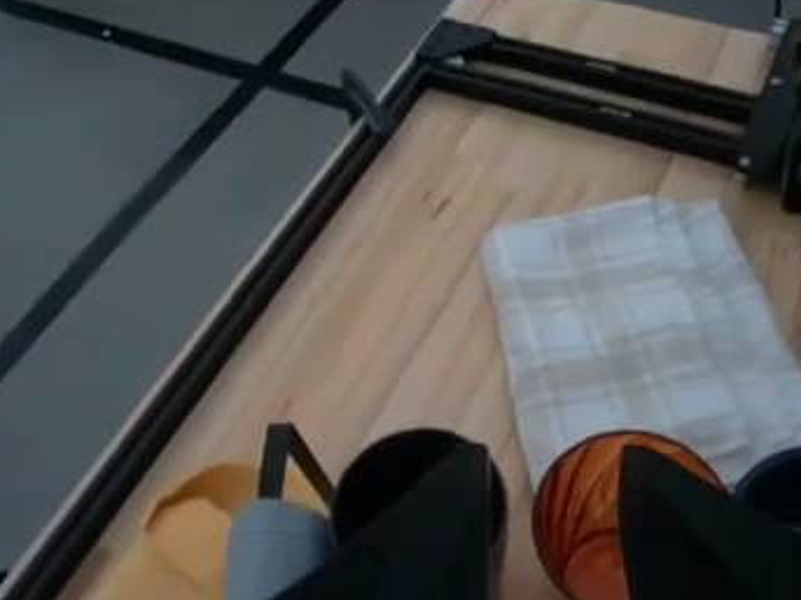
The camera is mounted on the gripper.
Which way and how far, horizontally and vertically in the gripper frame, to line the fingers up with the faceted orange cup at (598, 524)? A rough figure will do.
Right by 5 centimeters; down by 18 centimeters.
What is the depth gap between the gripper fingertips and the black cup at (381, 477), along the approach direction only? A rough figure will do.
21 centimeters.
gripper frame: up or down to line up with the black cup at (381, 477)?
Down.
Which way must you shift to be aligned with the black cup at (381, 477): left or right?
Left.
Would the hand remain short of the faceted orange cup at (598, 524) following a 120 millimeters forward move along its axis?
Yes.
